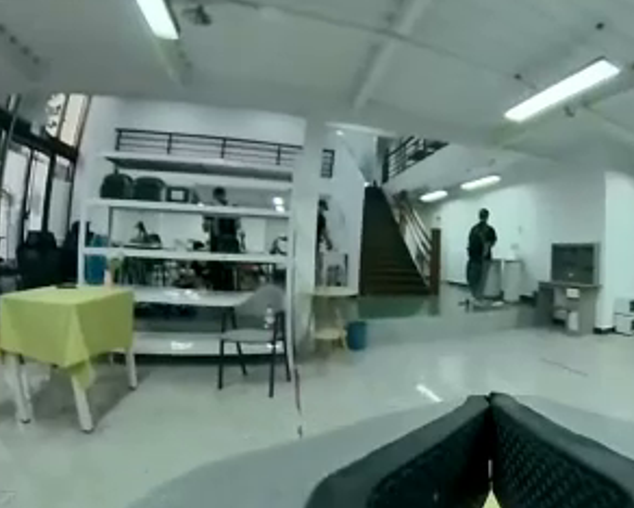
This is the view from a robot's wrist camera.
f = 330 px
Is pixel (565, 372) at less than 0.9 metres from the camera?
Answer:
no
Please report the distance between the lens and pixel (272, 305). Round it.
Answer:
around 2.9 metres
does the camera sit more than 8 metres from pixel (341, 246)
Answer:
no
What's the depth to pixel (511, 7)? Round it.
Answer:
around 1.6 metres
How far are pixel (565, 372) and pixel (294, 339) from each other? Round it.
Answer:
around 2.6 metres
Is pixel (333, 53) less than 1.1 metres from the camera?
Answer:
no
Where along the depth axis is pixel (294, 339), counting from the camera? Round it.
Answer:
around 3.5 metres
